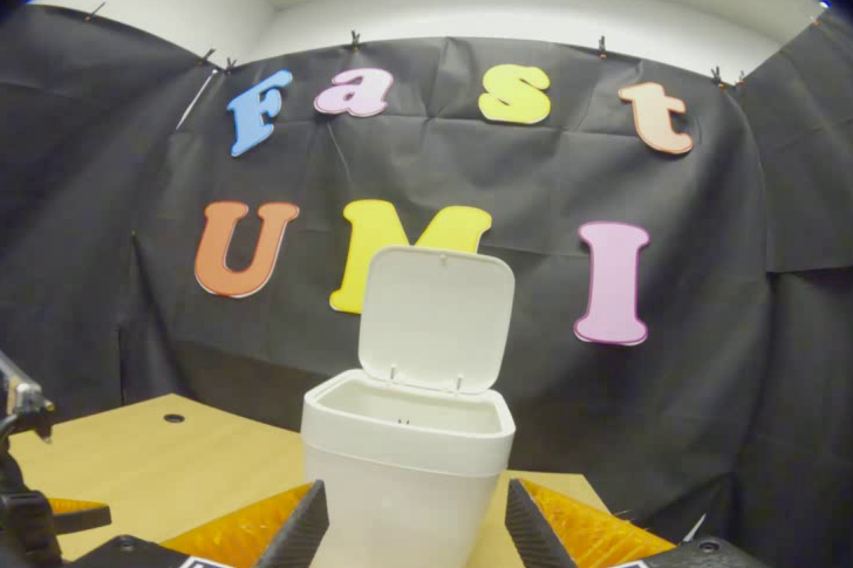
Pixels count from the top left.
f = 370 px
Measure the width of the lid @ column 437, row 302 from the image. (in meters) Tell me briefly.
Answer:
Measured across, the lid @ column 437, row 302 comes to 0.196 m.
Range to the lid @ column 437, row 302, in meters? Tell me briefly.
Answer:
The lid @ column 437, row 302 appears at a camera distance of 0.485 m.
